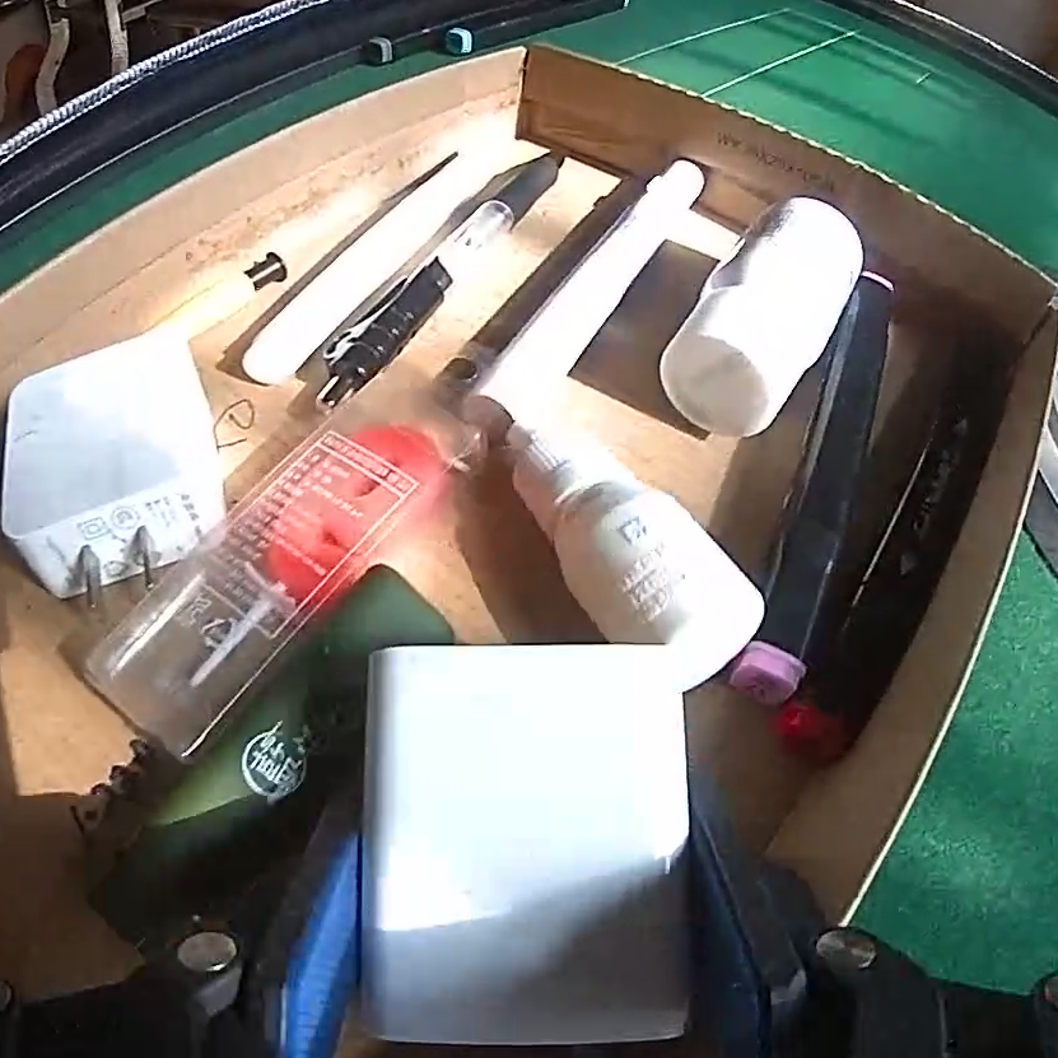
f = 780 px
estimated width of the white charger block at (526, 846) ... 4.3cm
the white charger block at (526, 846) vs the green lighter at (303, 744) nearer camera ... the white charger block
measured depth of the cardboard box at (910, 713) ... 12.1cm
